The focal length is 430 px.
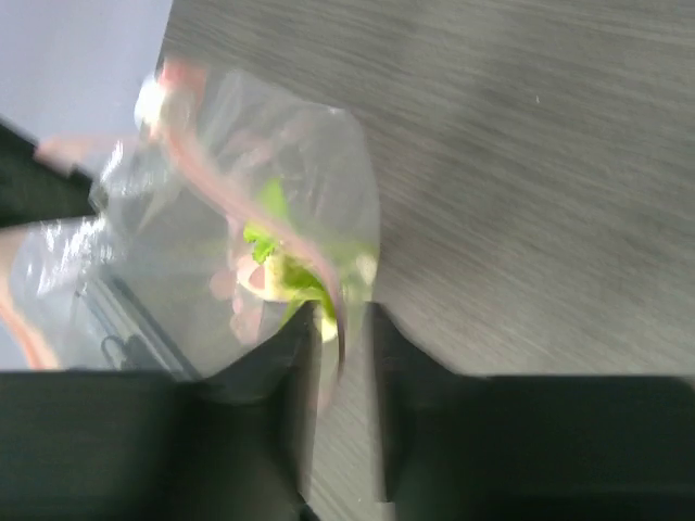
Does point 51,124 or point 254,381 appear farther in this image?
point 51,124

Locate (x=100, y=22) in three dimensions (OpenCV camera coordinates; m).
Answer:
(-0.348, -0.333, 0.589)

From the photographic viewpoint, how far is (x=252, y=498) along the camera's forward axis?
7.0 centimetres

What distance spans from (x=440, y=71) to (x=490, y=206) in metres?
0.120

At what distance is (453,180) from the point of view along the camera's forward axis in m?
0.340

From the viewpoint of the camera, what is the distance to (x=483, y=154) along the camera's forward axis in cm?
32.5

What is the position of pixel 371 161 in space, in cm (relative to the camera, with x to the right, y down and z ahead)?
(2.1, -9.0, 38.6)

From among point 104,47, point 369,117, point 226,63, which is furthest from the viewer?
point 104,47

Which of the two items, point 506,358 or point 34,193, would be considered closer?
point 34,193

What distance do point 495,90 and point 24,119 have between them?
2.060 ft

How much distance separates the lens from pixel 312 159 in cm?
41.8

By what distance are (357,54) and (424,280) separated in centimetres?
21.8

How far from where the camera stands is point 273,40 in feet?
1.504

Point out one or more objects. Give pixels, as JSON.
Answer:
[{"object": "pink strip", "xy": [234, 195]}]

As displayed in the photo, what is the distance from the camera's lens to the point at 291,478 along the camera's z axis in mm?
95

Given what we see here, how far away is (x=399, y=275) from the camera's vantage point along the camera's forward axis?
0.372 m

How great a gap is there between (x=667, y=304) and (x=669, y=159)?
8.9 centimetres

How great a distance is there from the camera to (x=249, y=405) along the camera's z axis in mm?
58
